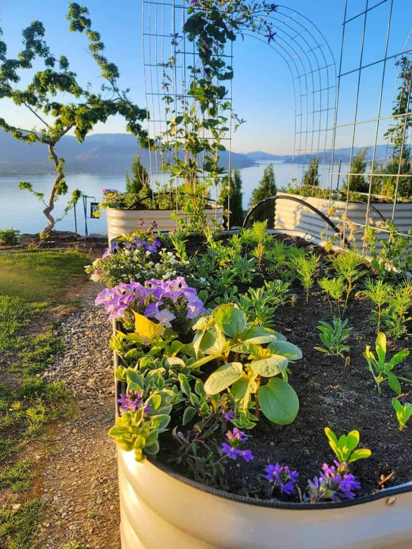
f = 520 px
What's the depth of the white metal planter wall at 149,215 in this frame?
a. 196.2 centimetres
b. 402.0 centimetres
b
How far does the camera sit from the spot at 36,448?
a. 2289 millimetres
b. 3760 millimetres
a
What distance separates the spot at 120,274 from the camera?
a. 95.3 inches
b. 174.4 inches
a
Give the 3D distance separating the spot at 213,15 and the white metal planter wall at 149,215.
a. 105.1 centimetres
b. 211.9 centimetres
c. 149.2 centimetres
c
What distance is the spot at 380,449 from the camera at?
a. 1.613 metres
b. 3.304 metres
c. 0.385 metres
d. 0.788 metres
a
